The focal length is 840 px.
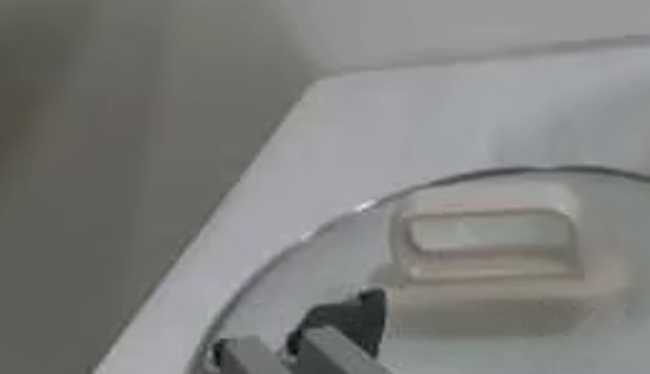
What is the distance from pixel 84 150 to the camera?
86.4 cm

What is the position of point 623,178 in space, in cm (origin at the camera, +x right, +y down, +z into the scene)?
(17.4, -0.4, 46.8)

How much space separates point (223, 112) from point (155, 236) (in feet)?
0.537

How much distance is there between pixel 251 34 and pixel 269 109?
0.073 m

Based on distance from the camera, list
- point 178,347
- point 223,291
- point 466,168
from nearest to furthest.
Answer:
point 178,347 → point 223,291 → point 466,168

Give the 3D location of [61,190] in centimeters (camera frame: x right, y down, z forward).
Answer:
(-25.1, 0.1, 89.5)

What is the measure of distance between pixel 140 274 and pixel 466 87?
1.409 ft

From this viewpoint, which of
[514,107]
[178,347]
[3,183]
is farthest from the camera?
[3,183]

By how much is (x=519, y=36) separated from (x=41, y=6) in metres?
0.427

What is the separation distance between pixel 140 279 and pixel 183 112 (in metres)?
0.204

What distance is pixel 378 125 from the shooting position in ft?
2.063

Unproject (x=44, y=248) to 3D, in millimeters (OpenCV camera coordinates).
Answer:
(-278, 60, 937)

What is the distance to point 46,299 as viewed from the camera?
38.16 inches

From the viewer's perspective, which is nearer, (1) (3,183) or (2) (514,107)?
(2) (514,107)

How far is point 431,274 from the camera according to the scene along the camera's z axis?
37.6 cm

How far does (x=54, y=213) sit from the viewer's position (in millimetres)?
911

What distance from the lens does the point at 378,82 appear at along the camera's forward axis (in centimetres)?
71.0

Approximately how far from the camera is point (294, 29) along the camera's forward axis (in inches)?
29.28

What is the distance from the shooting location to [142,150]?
2.780ft

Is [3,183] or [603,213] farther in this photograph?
[3,183]

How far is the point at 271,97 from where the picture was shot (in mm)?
782

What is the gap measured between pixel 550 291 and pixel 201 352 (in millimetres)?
171

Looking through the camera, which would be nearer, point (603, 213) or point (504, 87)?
point (603, 213)
